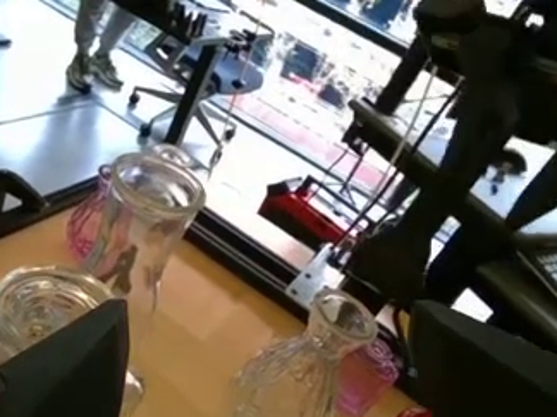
pixel x=556, y=76 depth: 0.9 ft.
depth of pixel x=16, y=79: 8.6 ft.
farther from viewpoint pixel x=454, y=289 vs pixel x=133, y=62: Pixel x=133, y=62.
camera-to-pixel x=260, y=120 distance: 11.4 ft.
distance from pixel x=16, y=79 to pixel x=214, y=0: 3.5 ft.
extra camera distance pixel x=214, y=0 compared to pixel x=171, y=290: 5.7 ft.
distance from pixel x=454, y=289 to pixel x=556, y=76: 2.7 ft.
